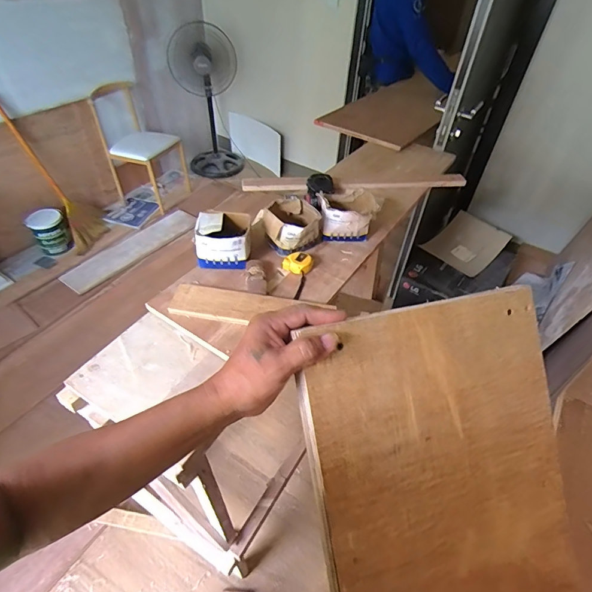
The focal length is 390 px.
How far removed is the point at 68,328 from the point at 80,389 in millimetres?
1169

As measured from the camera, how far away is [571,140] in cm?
182.8

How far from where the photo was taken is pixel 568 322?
1434 mm

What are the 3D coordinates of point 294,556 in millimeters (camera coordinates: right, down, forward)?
(-5, 837, 1259)

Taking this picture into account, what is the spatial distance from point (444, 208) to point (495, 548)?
2.077 meters

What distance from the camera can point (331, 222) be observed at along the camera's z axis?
1.007 m

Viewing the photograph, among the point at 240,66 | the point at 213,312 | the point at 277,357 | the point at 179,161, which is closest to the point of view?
the point at 277,357

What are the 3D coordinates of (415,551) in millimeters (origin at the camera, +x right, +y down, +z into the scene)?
(124, 264, 406)

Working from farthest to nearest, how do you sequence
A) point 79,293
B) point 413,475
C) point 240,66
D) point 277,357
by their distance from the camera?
point 240,66 → point 79,293 → point 413,475 → point 277,357

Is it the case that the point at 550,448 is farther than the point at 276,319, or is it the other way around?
the point at 550,448

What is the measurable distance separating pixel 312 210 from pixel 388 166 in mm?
536

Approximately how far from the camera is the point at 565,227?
2.000 m

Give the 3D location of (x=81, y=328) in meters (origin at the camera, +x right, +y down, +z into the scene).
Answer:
(-0.964, 0.145, 1.766)

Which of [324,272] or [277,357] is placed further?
[324,272]

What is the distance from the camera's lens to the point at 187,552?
4.091 feet

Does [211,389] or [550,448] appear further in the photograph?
[550,448]

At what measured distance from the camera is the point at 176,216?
2382 millimetres

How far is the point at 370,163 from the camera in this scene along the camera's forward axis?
1367 millimetres

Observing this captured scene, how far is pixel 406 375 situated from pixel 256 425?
4.097 ft

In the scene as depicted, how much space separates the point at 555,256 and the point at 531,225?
0.204 metres

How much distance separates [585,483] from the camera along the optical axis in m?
0.768

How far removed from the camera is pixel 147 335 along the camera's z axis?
0.845 meters

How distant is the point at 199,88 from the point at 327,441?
2522mm
